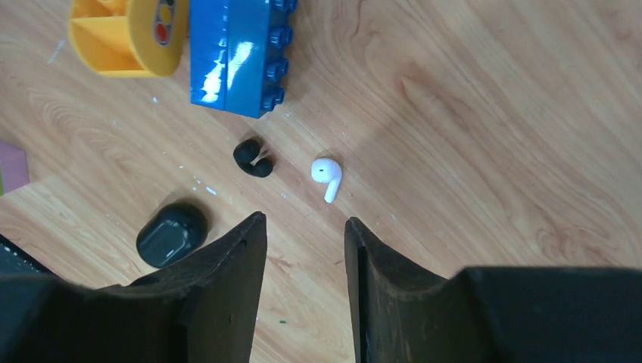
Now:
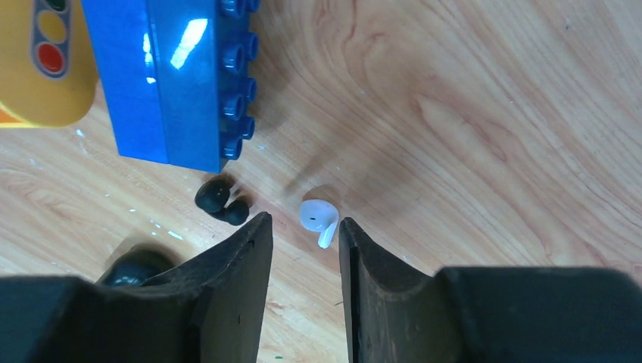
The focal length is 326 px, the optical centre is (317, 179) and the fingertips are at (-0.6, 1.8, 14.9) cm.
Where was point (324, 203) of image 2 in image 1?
[331, 162]
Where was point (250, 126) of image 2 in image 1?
[281, 94]
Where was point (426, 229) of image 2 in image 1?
[410, 189]
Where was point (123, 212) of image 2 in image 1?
[173, 169]
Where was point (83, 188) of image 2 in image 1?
[147, 146]
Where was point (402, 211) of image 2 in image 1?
[391, 172]
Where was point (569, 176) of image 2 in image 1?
[517, 145]
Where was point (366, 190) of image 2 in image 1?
[364, 153]
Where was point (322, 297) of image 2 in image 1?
[324, 255]
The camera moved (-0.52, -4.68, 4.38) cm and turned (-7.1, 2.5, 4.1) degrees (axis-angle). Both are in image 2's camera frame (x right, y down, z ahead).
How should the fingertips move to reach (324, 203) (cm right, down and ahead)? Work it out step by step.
In image 1: (331, 162)
Lens distortion: small
With the camera's turn undone = (331, 162) rotated by (7.1, -2.5, -4.1) degrees = (314, 121)
Parallax in y = 121 − 203 = -82 px
Pixels from centre = 121 − 179 = -58 px
Depth = (focal length × move down − pixels from centre × move ahead) / parallax = (326 × (-4.68) − (-58) × 4.38) / (-82) = (-1525.68 − (-254.04)) / (-82) = -1271.64 / (-82) = 15.5 cm
Right of the camera = (x − centre x) × depth / focal length = (324 − 317) × 15.5 / 326 = 0.3 cm
Down from the camera = (y − centre y) × depth / focal length = (203 − 179) × 15.5 / 326 = 1.1 cm
Offset = (right, down, depth) − fingertips = (0.3, 1.1, 15.5) − (-0.6, 1.8, 14.9) = (0.9, -0.7, 0.6) cm
Would the fingertips close on that exact spot? maybe
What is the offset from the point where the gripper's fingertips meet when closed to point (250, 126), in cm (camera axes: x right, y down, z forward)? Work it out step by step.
In image 1: (281, 94)
Lens distortion: small
With the camera's turn undone = (281, 94) rotated by (7.1, -2.5, -4.1) degrees = (257, 52)
Parallax in y = 52 − 126 = -74 px
Pixels from centre = 52 − 179 = -127 px
Depth = (focal length × move down − pixels from centre × move ahead) / parallax = (326 × (-4.68) − (-127) × 4.38) / (-74) = (-1525.68 − (-556.26)) / (-74) = -969.42 / (-74) = 13.1 cm
Right of the camera = (x − centre x) × depth / focal length = (250 − 317) × 13.1 / 326 = -2.7 cm
Down from the camera = (y − centre y) × depth / focal length = (126 − 179) × 13.1 / 326 = -2.1 cm
Offset = (right, down, depth) − fingertips = (-2.7, -2.1, 13.1) − (-0.6, 1.8, 14.9) = (-2.1, -3.9, -1.8) cm
Would the fingertips close on that exact spot? no
